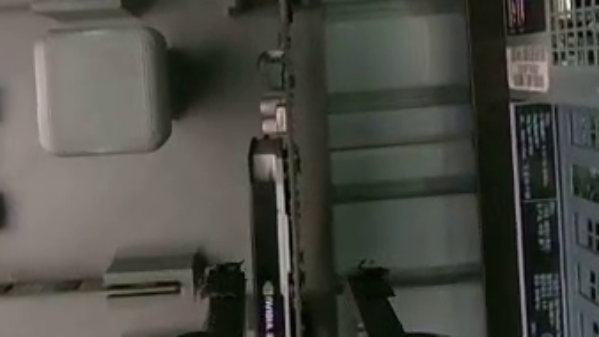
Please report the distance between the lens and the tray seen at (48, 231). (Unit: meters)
Maybe 0.298 m.
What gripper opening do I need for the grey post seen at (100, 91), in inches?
Around 1.2 in across.
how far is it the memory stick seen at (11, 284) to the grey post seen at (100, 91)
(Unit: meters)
Just about 0.175 m.
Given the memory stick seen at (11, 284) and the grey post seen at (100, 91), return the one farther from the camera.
The memory stick is the farther one.
